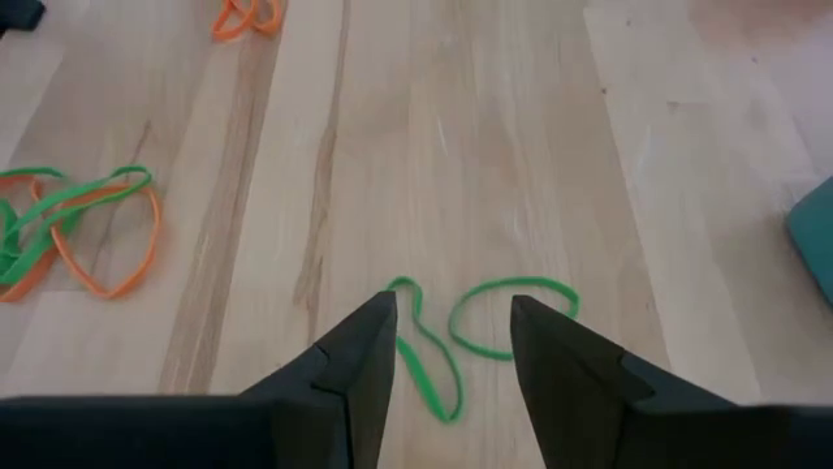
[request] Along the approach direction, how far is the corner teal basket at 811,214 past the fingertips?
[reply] The corner teal basket at 811,214: 5 inches.
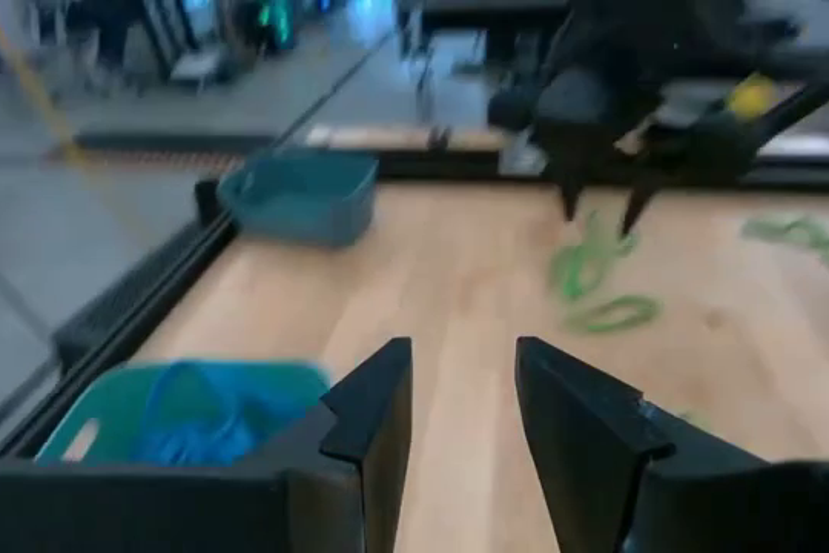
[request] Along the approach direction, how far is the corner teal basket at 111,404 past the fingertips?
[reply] The corner teal basket at 111,404: 7 inches.
